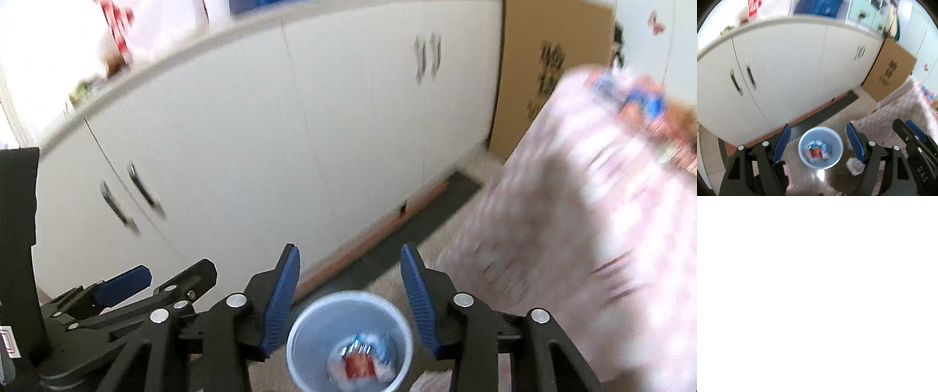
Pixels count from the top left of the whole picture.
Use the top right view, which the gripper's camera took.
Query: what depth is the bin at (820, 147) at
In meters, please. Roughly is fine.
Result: 0.63 m
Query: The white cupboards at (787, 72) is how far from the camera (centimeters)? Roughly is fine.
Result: 39 cm
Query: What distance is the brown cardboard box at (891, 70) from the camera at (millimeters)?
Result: 783 mm
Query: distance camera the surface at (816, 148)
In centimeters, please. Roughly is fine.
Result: 61 cm
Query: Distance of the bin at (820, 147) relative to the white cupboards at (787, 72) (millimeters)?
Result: 557 mm
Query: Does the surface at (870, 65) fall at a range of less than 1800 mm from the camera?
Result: yes
